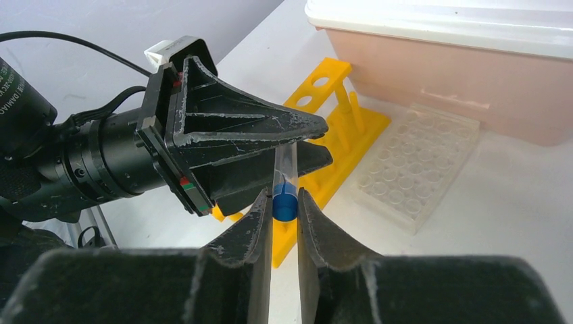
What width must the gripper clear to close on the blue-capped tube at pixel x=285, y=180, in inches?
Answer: 0.5 in
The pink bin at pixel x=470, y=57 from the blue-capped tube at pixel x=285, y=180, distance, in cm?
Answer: 20.9 cm
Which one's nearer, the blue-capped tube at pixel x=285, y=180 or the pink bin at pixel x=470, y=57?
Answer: the blue-capped tube
